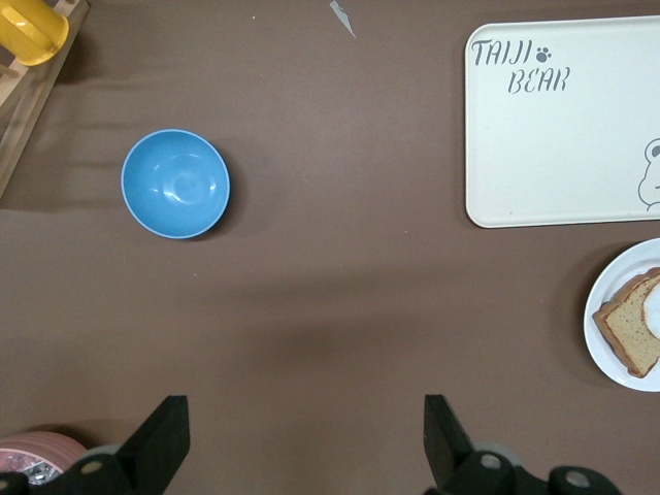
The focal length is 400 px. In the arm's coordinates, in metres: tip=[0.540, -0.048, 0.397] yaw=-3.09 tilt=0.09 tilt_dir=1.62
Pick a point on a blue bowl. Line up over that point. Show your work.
Blue bowl: pixel (175, 175)
Going straight down, the gripper lands at: (325, 246)
Offset right in the image ≈ -0.197 m
Offset up in the image ≈ 0.101 m
Image right, in the arm's axes = (cos(yaw), sin(yaw)) = (cos(-3.09), sin(-3.09)) = (-0.999, -0.052)
Image up, in the arm's axes = (-sin(yaw), cos(yaw)) = (0.052, -0.999)
Move = offset right * image right + offset up * image up = -0.197 * (-0.999, -0.052) + 0.101 * (0.052, -0.999) = (0.202, -0.091) m
Target = tip + move = (0.540, -0.048) + (0.202, -0.091) = (0.742, -0.139) m
Length of the move = sqrt(0.202^2 + (-0.091)^2) = 0.222 m
Lined up before moving (within 0.02 m)? 0.222 >= 0.02, so no
